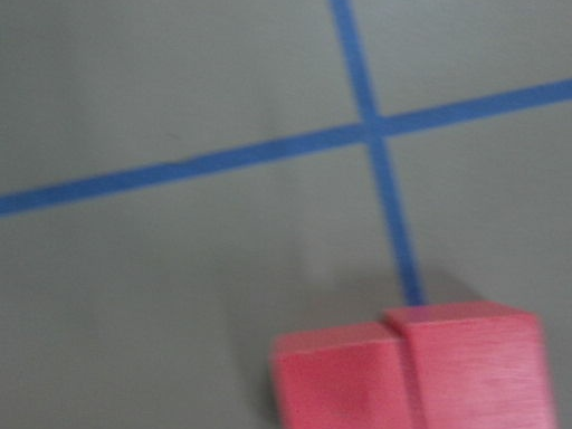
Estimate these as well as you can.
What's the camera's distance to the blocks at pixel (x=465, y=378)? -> 21.3 cm.
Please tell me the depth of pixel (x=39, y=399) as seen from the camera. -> 26.6 cm.
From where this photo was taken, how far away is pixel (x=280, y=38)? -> 27.5 cm.
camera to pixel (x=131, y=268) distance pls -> 26.9 cm.
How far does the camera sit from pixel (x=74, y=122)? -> 27.6 cm.
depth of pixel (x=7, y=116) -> 27.8 cm.
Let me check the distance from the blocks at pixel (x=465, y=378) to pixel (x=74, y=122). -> 22.9 cm.
